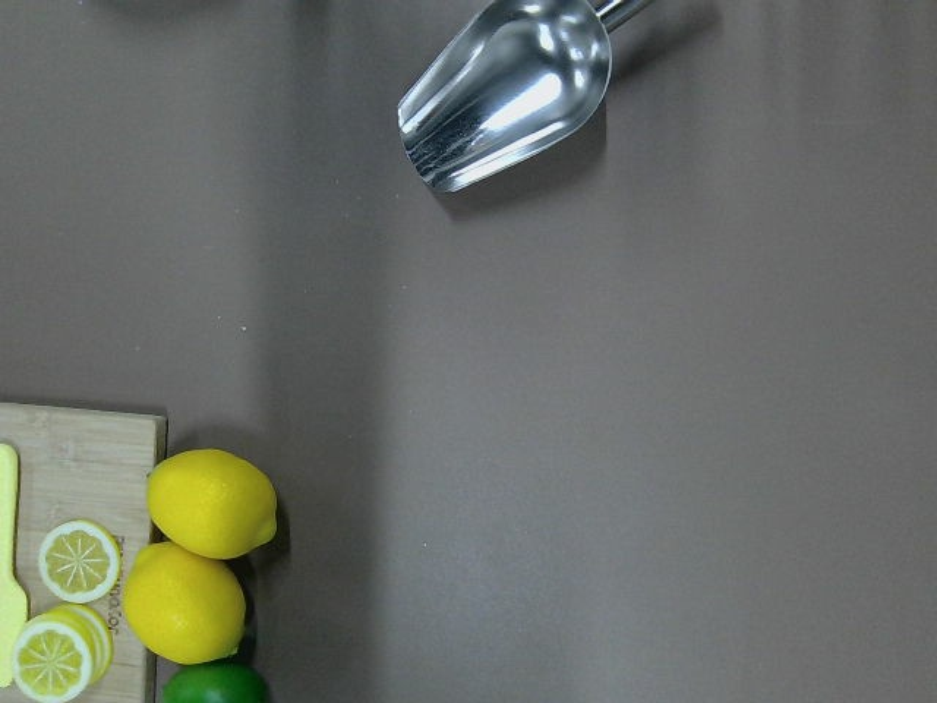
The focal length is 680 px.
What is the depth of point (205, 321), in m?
0.490
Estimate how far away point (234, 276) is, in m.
0.487
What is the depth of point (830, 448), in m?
0.453
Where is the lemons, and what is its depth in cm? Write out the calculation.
Position in the image: (198, 549)
Opposite edges: (148, 505), (277, 505)
Size in the image = 277 - 148 = 129 px
Real size ≈ 8.1 cm
Depth = focal length · real size / size in the image = 680 · 8.1 / 129 = 42.7 cm
